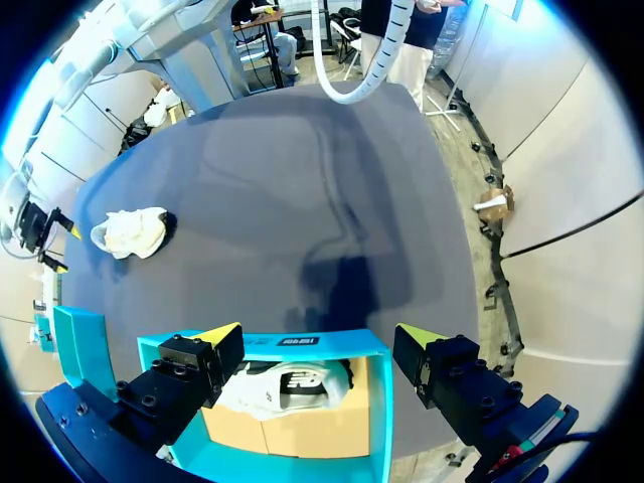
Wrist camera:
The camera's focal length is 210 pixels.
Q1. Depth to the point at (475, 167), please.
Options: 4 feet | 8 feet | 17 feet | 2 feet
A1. 4 feet

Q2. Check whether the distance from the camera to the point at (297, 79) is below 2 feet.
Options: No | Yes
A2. No

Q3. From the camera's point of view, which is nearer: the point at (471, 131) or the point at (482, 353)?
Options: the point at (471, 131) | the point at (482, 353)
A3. the point at (482, 353)

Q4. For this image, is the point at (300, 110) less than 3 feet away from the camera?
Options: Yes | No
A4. Yes

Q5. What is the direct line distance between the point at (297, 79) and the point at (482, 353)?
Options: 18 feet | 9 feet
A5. 9 feet

